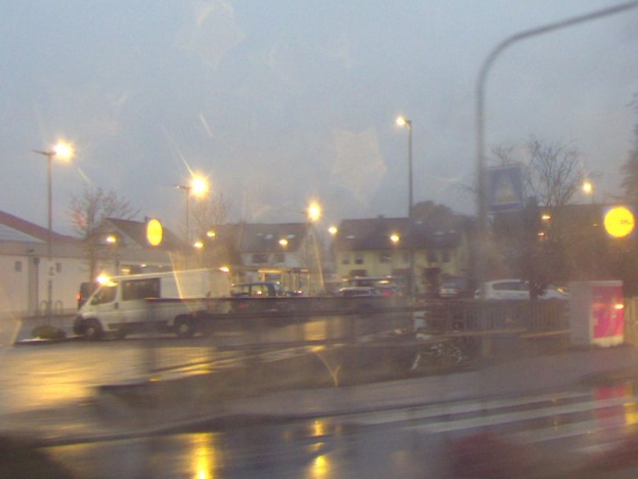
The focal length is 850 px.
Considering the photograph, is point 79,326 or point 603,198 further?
point 603,198

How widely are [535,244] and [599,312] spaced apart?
1338cm

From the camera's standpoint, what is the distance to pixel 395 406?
10.0 metres

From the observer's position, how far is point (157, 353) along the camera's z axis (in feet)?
36.0

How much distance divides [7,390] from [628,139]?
28.7ft

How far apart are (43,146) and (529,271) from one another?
1805cm

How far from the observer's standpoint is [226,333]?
1282 centimetres

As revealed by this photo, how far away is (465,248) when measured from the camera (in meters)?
15.2

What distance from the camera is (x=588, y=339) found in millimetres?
17843

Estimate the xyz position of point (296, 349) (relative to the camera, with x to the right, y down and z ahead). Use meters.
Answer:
(-0.38, 1.90, 15.30)

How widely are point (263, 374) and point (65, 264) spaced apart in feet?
131

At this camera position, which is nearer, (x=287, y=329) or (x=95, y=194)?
(x=287, y=329)

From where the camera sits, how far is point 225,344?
11963mm

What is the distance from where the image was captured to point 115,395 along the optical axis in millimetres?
10316

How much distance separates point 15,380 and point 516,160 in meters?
8.81

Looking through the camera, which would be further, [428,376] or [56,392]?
[428,376]

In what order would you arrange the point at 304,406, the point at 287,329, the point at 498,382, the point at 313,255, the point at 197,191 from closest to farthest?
the point at 304,406, the point at 498,382, the point at 287,329, the point at 197,191, the point at 313,255

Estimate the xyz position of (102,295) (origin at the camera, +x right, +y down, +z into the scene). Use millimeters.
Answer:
(-7276, 1848, 29282)

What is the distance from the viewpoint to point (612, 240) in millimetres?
51377

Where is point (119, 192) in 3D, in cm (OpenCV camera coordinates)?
(-735, -167, 3201)

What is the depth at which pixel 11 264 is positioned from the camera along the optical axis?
4616cm

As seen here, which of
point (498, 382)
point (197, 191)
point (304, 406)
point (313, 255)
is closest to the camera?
point (304, 406)

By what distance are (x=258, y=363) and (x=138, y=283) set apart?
54.1ft
